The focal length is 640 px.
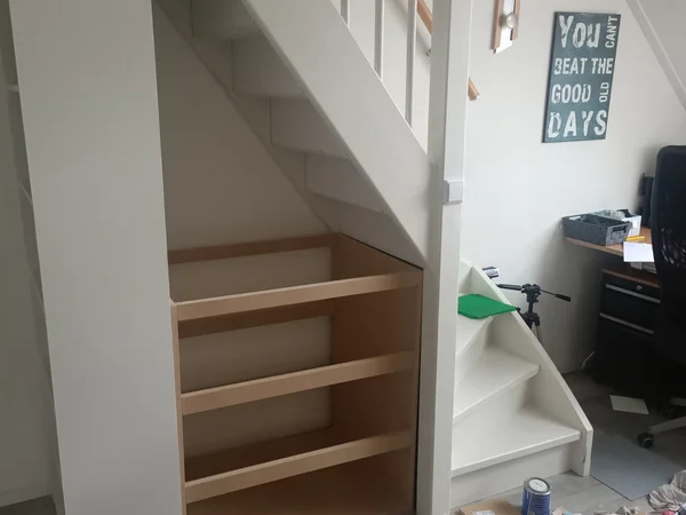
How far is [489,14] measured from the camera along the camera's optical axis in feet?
8.68

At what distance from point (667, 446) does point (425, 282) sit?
1445 mm

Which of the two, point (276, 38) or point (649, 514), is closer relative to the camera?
point (276, 38)

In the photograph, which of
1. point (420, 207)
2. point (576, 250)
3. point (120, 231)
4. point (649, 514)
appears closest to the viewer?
point (120, 231)

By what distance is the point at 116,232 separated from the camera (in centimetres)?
147

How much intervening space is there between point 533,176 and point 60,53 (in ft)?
7.26

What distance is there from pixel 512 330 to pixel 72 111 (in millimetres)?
1940

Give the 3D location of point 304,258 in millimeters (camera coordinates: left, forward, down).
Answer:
(145, 2423, 2)

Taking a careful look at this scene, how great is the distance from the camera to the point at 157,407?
1623mm

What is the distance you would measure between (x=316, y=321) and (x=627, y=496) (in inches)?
49.7

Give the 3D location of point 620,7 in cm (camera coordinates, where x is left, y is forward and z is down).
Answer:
(-125, 300, -113)

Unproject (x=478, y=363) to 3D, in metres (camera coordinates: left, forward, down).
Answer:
(-0.54, 2.61, 0.42)

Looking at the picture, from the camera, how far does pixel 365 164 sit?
5.67ft

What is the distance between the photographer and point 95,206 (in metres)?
1.44

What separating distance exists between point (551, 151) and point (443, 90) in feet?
4.53

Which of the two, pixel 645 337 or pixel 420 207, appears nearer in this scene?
pixel 420 207

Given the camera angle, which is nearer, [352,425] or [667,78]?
[352,425]

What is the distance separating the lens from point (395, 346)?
7.04 feet

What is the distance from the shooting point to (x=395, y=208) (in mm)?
1834

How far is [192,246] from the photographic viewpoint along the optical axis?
2.19 metres

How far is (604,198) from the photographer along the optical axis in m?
3.26

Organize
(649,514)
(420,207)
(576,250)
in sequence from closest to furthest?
(420,207) → (649,514) → (576,250)

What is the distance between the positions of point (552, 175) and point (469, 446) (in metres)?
1.39
